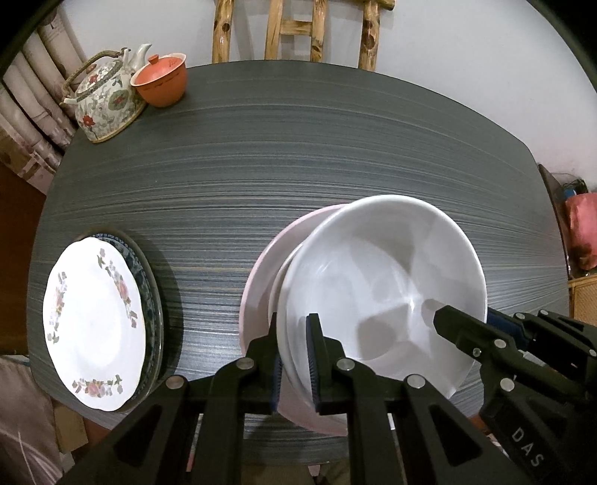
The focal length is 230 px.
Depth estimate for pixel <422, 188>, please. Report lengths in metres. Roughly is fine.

0.25 metres, roughly.

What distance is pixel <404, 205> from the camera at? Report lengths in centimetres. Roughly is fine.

The camera is 10 centimetres from pixel <404, 205>.

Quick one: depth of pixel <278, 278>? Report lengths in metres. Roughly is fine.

About 0.12 metres.

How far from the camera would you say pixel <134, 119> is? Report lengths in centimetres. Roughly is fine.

It's roughly 24 centimetres from the lens.

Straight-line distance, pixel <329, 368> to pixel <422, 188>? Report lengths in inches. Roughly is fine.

Looks like 10 inches.

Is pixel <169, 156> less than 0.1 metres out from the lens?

No

